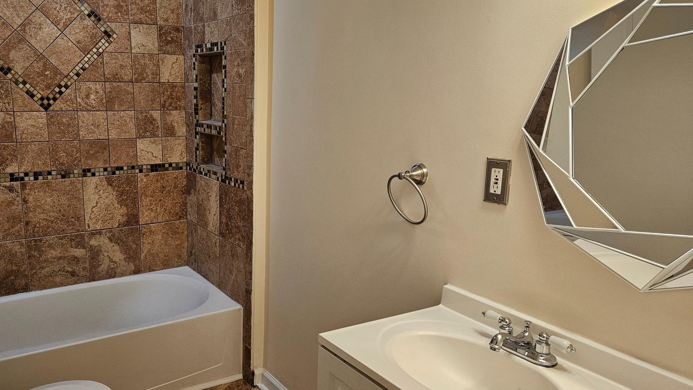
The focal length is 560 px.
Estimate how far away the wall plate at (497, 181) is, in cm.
148.8
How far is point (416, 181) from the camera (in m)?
1.688
